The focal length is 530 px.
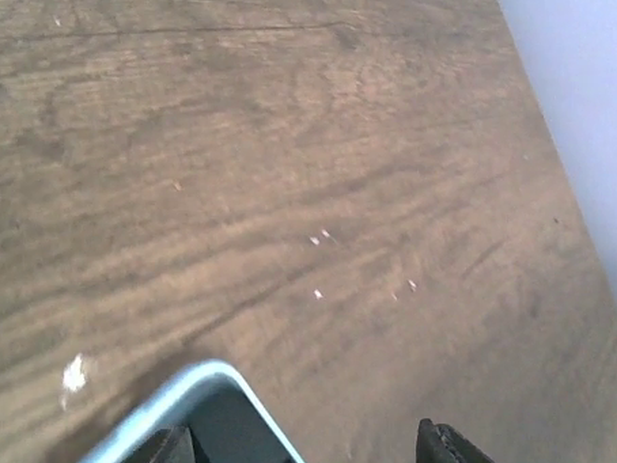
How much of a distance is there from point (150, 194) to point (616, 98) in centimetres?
46.9

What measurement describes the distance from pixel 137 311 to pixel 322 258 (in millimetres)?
94

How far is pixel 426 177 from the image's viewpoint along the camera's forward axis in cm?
32.2

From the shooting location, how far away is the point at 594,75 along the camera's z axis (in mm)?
502

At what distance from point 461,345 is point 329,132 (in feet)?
0.460

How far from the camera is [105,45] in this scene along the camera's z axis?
0.194 metres

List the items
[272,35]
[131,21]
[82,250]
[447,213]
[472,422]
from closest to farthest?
[82,250]
[131,21]
[272,35]
[472,422]
[447,213]

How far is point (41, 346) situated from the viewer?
0.150m

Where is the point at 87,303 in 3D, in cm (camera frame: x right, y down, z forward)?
(-6.9, 2.2, 16.3)

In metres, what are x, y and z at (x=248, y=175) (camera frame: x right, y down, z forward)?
(-0.025, -0.023, 0.224)

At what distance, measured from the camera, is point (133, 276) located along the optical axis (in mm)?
176

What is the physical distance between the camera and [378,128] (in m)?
0.301

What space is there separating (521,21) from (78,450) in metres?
0.536

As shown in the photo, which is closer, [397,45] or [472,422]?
[472,422]

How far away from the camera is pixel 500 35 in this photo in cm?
47.1

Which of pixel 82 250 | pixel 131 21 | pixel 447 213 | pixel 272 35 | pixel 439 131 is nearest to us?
pixel 82 250

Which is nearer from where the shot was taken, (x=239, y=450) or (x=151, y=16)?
(x=239, y=450)

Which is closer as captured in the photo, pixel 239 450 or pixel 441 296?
pixel 239 450

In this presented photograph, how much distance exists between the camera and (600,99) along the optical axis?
1.652 feet

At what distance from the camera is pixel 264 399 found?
0.198 metres

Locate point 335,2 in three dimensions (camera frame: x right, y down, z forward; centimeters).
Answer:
(1.5, -12.8, 30.5)

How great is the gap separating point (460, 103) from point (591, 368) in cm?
23.5

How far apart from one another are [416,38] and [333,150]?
141 millimetres
